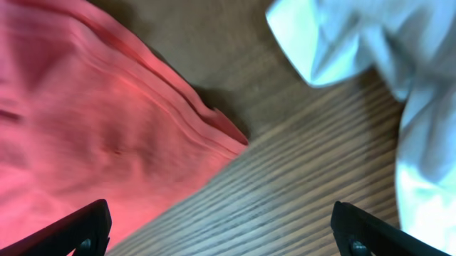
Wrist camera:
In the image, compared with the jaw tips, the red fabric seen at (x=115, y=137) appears higher.
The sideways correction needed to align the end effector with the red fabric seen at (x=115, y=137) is 8.2 centimeters to the left.
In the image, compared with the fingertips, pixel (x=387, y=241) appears lower.
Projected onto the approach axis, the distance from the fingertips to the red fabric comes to 7.9 centimeters.
